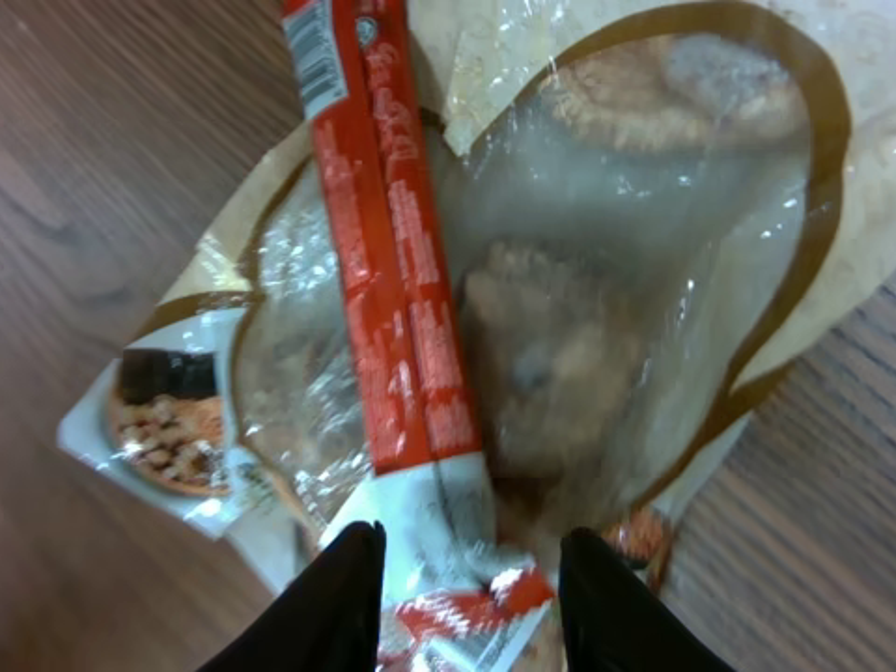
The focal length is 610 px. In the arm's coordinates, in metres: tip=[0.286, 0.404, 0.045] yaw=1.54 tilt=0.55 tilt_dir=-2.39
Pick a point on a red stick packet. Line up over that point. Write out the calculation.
Red stick packet: at (391, 280)
Spot straight below the gripper: (531, 503)
Offset right in the picture: about -0.027 m
Offset up in the picture: about 0.044 m
Picture right, in the arm's axes = (cos(yaw), sin(yaw)) = (cos(1.54), sin(1.54)) = (0.031, 1.000)
Picture up, in the arm's axes = (-sin(yaw), cos(yaw)) = (-1.000, 0.031)
Move = offset right * picture right + offset up * picture up = -0.027 * (0.031, 1.000) + 0.044 * (-1.000, 0.031) = (-0.045, -0.026) m
New position = tip + move = (0.286, 0.404) + (-0.045, -0.026) = (0.241, 0.378) m
Distance to move = sqrt((-0.045)^2 + (-0.026)^2) = 0.052 m
Lined up before the move (within 0.02 m)? 0.052 >= 0.02, so no
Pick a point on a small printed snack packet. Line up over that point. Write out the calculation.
Small printed snack packet: at (167, 420)
Spot straight below the gripper: (531, 503)
Offset right in the picture: about -0.095 m
Offset up in the picture: about 0.010 m
Picture right, in the arm's axes = (cos(yaw), sin(yaw)) = (cos(1.54), sin(1.54)) = (0.031, 1.000)
Picture up, in the arm's axes = (-sin(yaw), cos(yaw)) = (-1.000, 0.031)
Move = offset right * picture right + offset up * picture up = -0.095 * (0.031, 1.000) + 0.010 * (-1.000, 0.031) = (-0.013, -0.095) m
New position = tip + move = (0.286, 0.404) + (-0.013, -0.095) = (0.273, 0.309) m
Distance to move = sqrt((-0.013)^2 + (-0.095)^2) = 0.096 m
Lined up before the move (within 0.02 m)? 0.096 >= 0.02, so no
